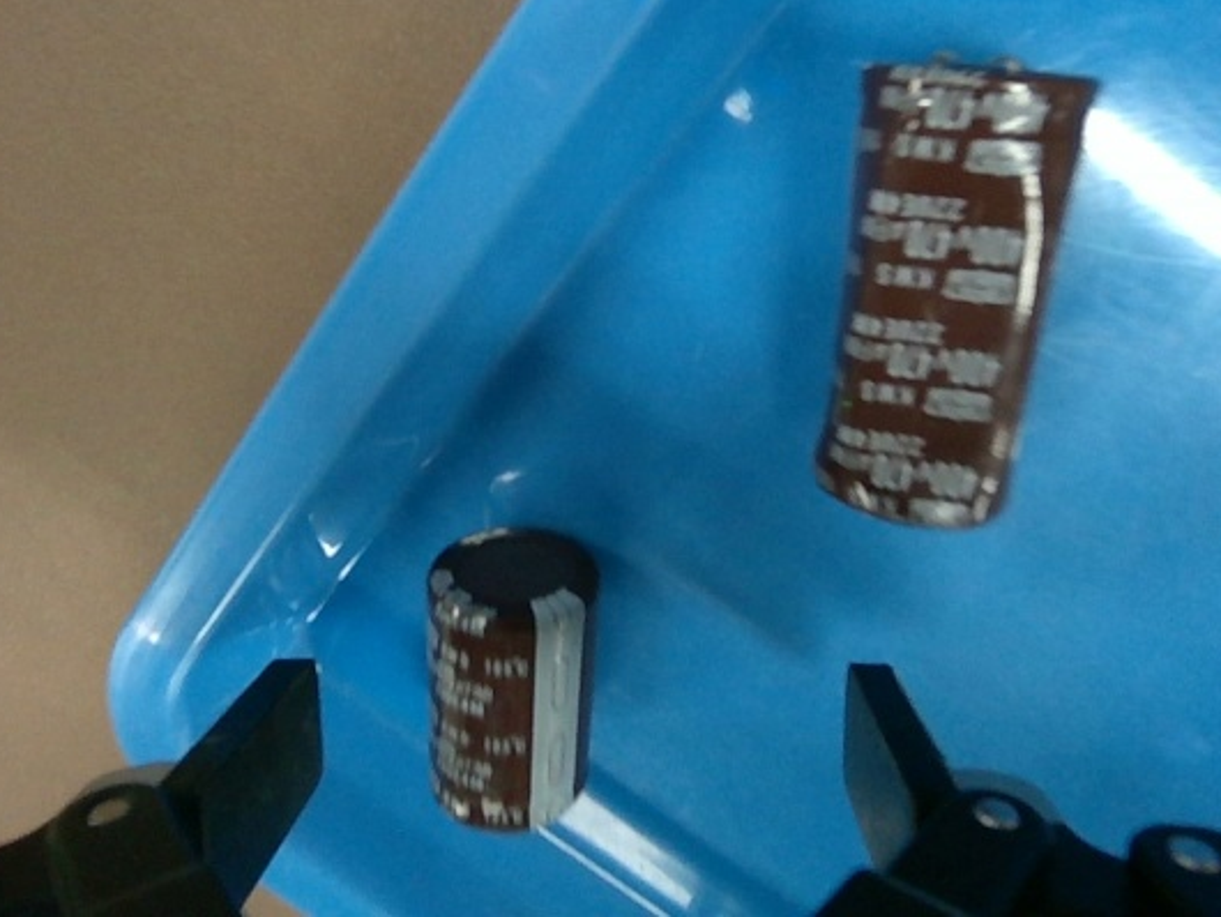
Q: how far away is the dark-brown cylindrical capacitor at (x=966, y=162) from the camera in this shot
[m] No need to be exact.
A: Approximately 0.11 metres.
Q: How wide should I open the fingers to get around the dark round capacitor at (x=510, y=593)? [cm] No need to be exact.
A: Approximately 3 centimetres.
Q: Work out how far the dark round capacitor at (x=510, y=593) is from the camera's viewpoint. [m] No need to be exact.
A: Approximately 0.15 metres.
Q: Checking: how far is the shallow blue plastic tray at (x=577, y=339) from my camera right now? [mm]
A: 151 millimetres, roughly.
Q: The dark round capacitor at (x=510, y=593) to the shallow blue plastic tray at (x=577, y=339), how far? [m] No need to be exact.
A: The distance is about 0.04 metres.
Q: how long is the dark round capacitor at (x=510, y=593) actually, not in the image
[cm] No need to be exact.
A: 5 centimetres end to end.
